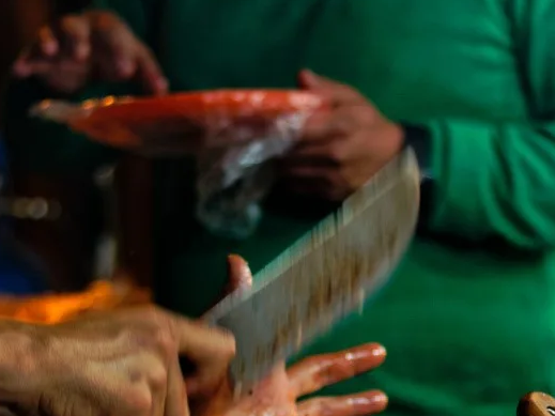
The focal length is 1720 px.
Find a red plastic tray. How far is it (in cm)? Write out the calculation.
Position in the image: (191, 119)
Opposite edges: (70, 125), (320, 106)
Apparent size = √((320 - 70)² + (125 - 106)²) = 251 px
True size ≈ 25.8 cm
Distance = focal length × true size / apparent size = 1720 × 25.8 / 251 = 176.8 cm
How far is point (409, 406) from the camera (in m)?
2.038
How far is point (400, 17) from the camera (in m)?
2.032
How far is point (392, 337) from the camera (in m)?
2.042
